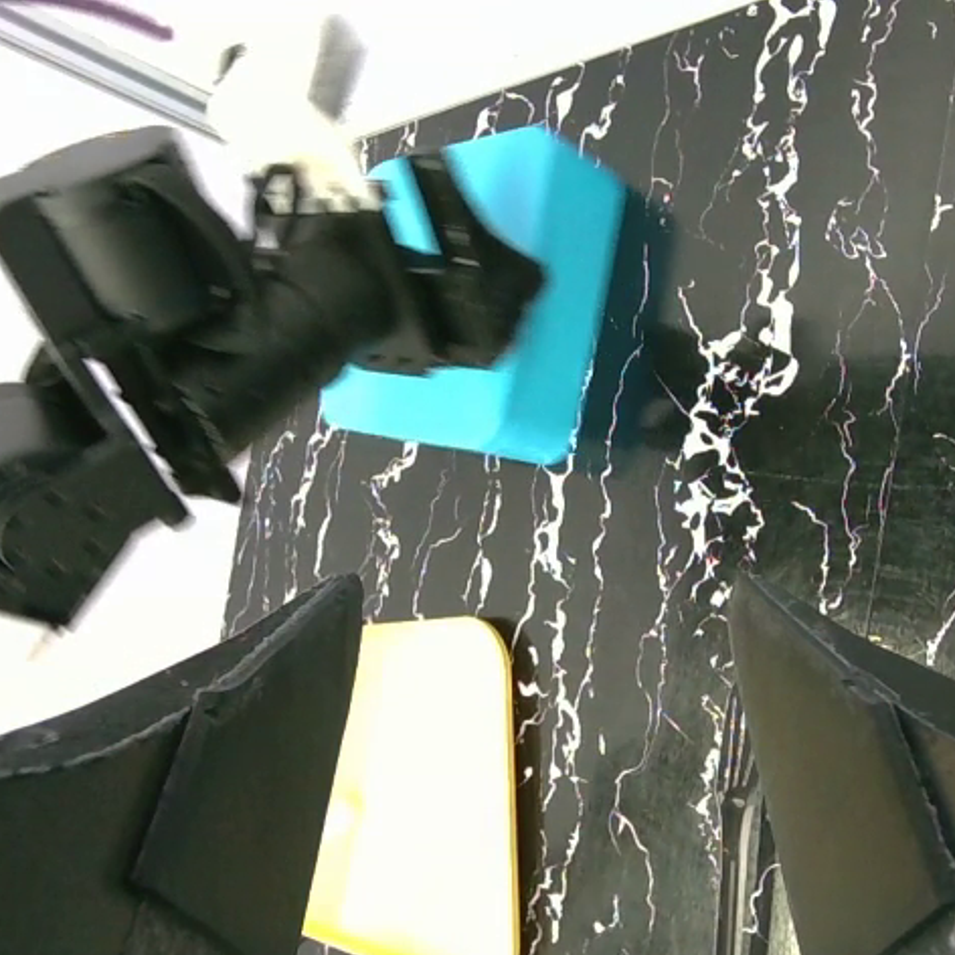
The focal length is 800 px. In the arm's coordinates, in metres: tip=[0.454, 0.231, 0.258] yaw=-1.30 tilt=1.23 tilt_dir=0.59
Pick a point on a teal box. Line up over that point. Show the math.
Teal box: pixel (541, 195)
Spot straight below the gripper: (945, 639)
Offset right in the picture ≈ -0.152 m
Offset up in the picture ≈ 0.238 m
Picture right, in the arm's axes = (cos(yaw), sin(yaw)) = (cos(-1.30), sin(-1.30)) = (0.267, -0.964)
Picture up, in the arm's axes = (-sin(yaw), cos(yaw)) = (0.964, 0.267)
Move = offset right × picture right + offset up × picture up = -0.152 × (0.267, -0.964) + 0.238 × (0.964, 0.267) = (0.189, 0.210) m
Goal = tip + move = (0.454, 0.231) + (0.189, 0.210) = (0.643, 0.441) m
Length of the move = √(0.189² + 0.210²) = 0.283 m
Lined up to begin with (within 0.02 m)? 0.283 ≥ 0.02, so no
